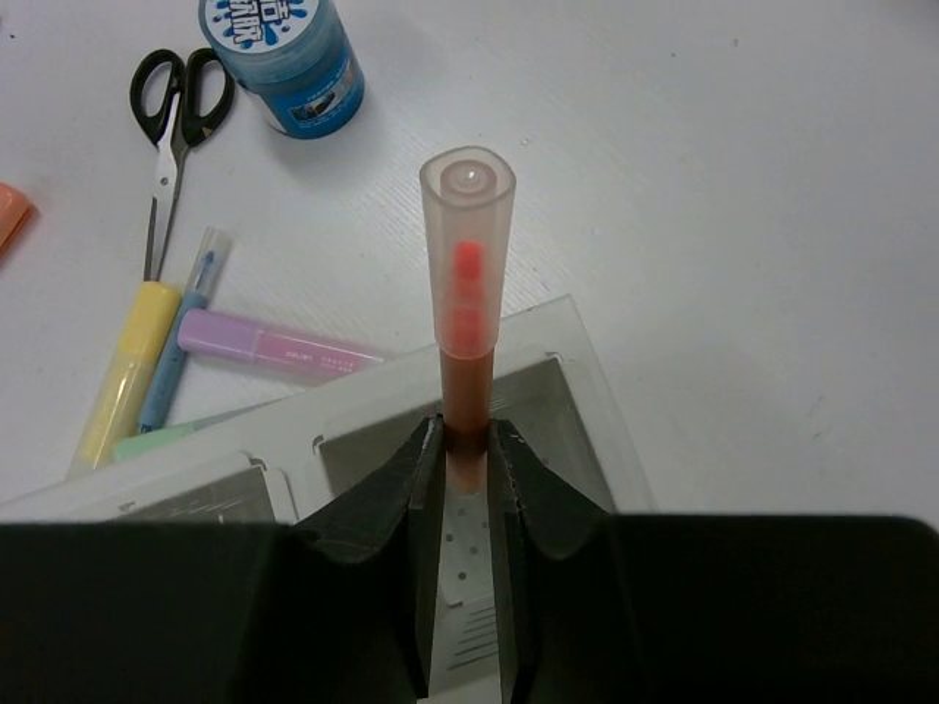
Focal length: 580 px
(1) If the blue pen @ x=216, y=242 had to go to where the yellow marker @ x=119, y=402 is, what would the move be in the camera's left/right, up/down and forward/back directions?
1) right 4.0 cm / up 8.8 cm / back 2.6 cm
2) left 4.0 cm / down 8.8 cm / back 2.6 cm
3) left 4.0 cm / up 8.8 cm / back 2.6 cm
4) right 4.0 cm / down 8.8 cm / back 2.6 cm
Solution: 2) left 4.0 cm / down 8.8 cm / back 2.6 cm
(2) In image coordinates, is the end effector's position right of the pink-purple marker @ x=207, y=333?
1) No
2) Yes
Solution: 2) Yes
